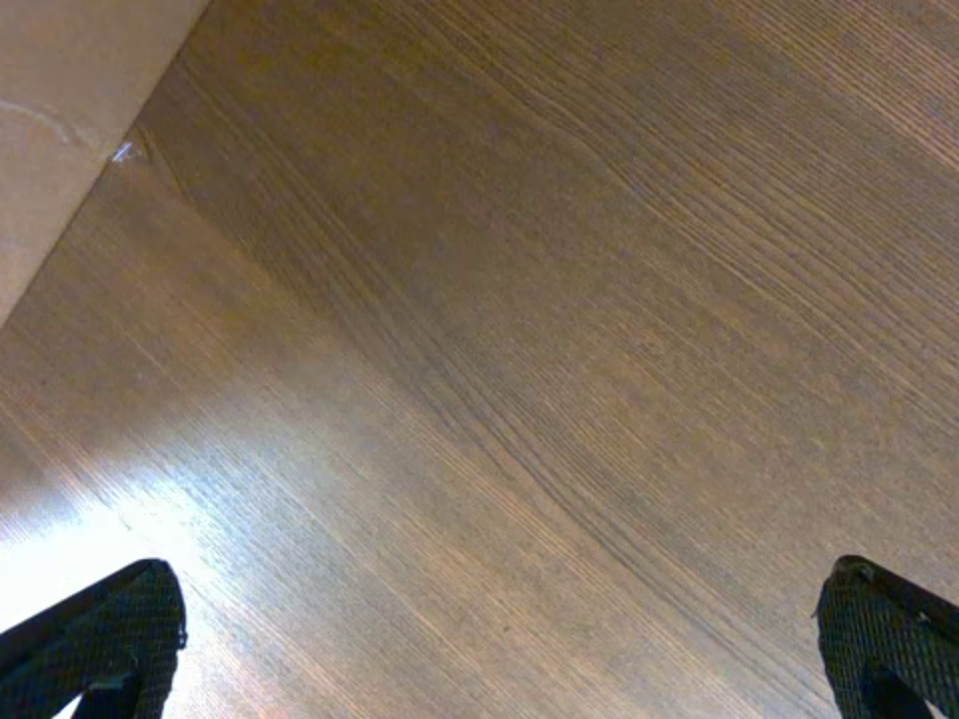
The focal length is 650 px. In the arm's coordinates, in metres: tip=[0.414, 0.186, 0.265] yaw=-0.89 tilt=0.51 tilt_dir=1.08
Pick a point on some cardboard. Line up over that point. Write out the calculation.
Cardboard: pixel (10, 80)
Where the gripper would land: (611, 427)
Error right in the image ~ -0.332 m
Error up in the image ~ 0.193 m
Image right, in the arm's axes = (cos(yaw), sin(yaw)) = (cos(-0.89), sin(-0.89)) = (0.629, -0.777)
Image up, in the arm's axes = (-sin(yaw), cos(yaw)) = (0.777, 0.629)
Move = error right * image right + error up * image up = -0.332 * (0.629, -0.777) + 0.193 * (0.777, 0.629) = (-0.059, 0.379) m
New position = tip + move = (0.414, 0.186) + (-0.059, 0.379) = (0.355, 0.565) m
Distance to move = sqrt((-0.059)**2 + 0.379**2) = 0.384 m
Lined up before moving (within 0.02 m)? 0.384 >= 0.02, so no
